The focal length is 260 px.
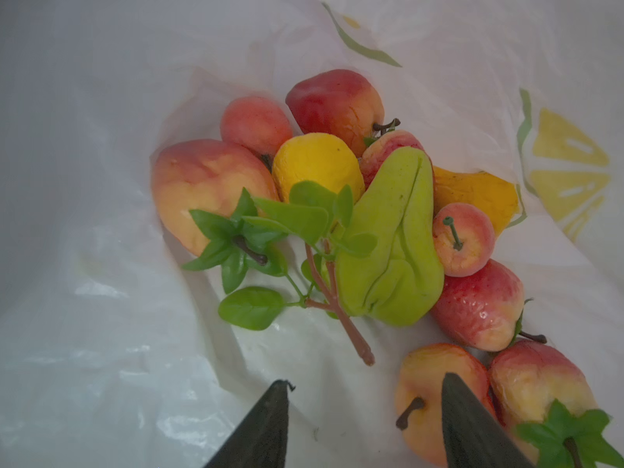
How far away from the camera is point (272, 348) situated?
0.502 feet

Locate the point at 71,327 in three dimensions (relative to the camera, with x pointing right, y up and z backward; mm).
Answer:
(-112, -41, -133)

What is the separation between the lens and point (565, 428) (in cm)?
12.1

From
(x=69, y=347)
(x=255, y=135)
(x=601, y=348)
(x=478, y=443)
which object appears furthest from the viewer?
(x=601, y=348)

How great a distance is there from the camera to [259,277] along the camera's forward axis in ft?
0.541

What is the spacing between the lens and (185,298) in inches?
5.78

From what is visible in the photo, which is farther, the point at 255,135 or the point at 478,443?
the point at 255,135

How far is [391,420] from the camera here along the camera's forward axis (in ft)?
0.503

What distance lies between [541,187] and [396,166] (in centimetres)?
25.3

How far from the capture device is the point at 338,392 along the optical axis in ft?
0.498

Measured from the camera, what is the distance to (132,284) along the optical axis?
0.143m

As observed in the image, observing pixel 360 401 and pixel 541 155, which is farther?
pixel 541 155

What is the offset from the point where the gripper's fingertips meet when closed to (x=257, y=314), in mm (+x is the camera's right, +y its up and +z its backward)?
(-44, 9, -59)

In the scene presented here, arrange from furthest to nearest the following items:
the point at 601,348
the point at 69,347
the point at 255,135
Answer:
1. the point at 601,348
2. the point at 255,135
3. the point at 69,347

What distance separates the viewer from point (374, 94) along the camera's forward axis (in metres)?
0.194

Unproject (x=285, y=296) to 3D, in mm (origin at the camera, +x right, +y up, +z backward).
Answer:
(-16, -36, -165)

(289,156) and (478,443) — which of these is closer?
(478,443)

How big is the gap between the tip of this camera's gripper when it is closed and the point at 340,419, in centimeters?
7.1

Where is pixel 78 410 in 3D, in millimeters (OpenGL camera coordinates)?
(-103, -73, -126)

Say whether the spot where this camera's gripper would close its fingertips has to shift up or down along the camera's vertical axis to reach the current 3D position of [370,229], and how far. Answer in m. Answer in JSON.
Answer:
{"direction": "up", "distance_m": 0.055}

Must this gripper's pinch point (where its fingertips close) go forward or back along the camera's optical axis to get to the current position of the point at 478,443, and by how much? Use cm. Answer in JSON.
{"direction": "back", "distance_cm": 3.4}

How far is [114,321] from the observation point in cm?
13.8

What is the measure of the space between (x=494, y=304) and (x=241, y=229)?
0.498 feet

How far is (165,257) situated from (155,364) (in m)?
0.051

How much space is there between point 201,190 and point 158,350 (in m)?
0.078

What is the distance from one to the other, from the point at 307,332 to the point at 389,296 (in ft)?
0.183

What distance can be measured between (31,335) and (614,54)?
519 mm
